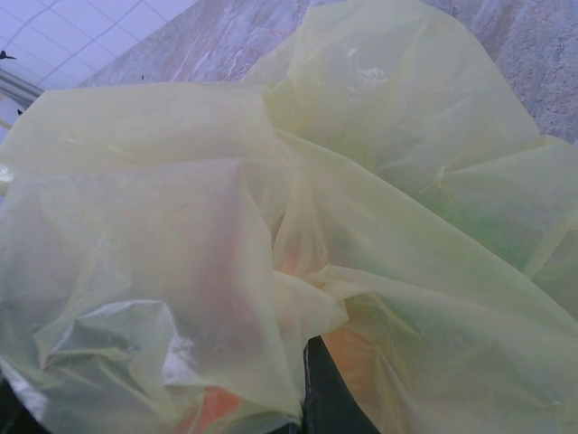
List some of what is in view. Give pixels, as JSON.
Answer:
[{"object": "plastic bag", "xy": [272, 227]}]

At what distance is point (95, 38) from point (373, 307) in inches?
26.82

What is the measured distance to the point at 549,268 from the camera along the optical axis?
6.25 inches

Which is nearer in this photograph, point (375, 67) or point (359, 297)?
point (359, 297)

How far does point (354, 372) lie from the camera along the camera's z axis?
0.159m

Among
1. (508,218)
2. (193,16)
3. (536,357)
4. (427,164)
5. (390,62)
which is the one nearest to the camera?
(536,357)

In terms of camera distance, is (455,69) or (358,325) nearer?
(358,325)

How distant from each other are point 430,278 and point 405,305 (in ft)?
0.062

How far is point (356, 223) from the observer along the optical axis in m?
0.173

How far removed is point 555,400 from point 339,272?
9.4 cm

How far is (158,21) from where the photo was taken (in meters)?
0.553

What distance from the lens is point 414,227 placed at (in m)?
0.169

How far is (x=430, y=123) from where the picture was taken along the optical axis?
0.654ft

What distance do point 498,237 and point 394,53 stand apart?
0.124 metres

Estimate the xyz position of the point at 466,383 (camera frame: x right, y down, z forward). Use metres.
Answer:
(0.073, 0.069, 0.146)

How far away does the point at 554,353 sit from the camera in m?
0.134

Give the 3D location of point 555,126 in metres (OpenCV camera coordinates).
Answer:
(0.138, -0.048, 0.182)

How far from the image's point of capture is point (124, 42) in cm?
60.3
